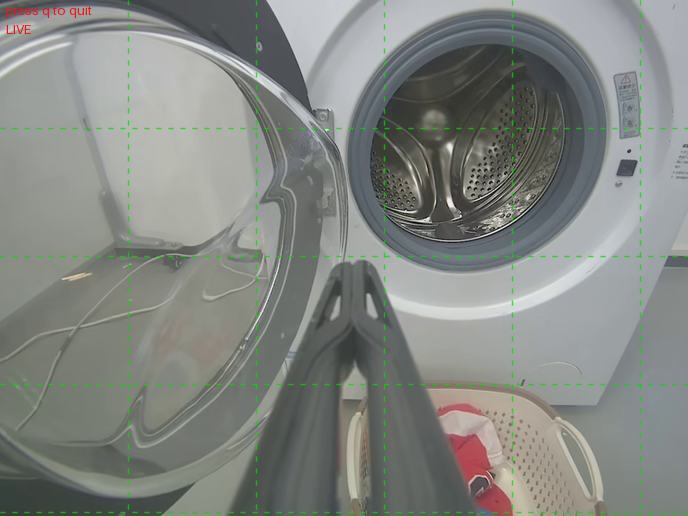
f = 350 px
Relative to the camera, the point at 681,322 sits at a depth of 86.9 cm.
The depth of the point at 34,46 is 17.1 cm.
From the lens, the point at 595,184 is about 45.6 cm away.
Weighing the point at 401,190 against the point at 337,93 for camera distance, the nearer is the point at 337,93.
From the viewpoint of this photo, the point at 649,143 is 41.8 cm away.
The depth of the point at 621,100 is 40.0 cm.
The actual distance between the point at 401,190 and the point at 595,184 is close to 46.9 cm.
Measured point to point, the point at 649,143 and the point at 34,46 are 60.6 cm apart.
